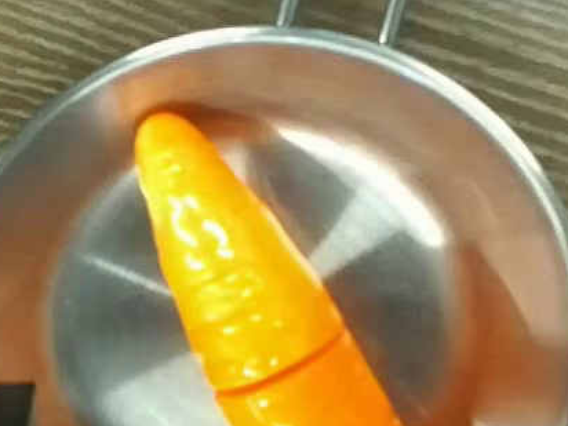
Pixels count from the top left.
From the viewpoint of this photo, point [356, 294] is 0.242 m away.
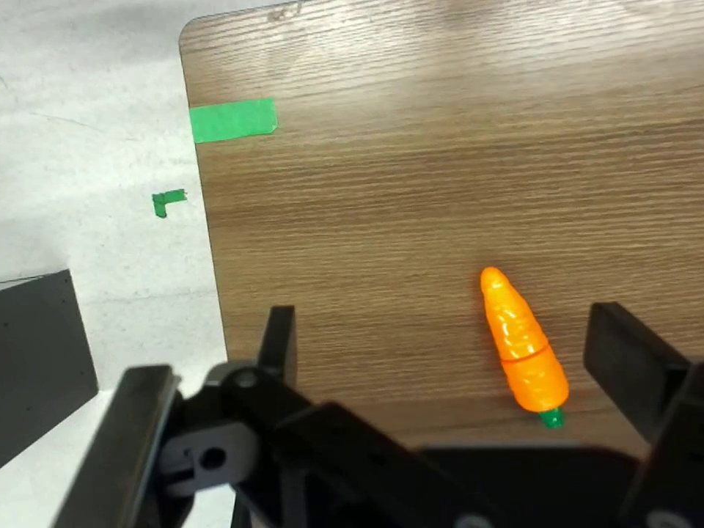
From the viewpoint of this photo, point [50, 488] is 1.243 m away.
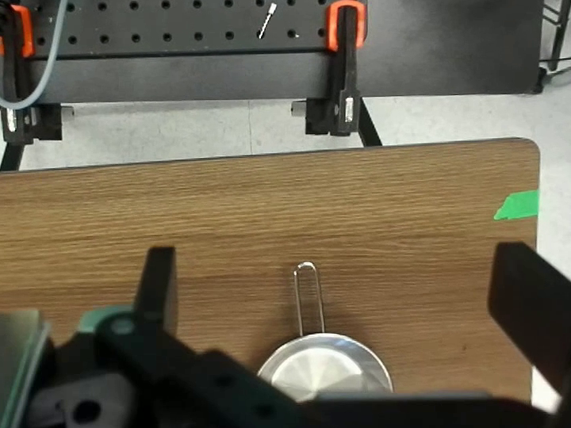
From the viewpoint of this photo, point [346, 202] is 0.524 m away.
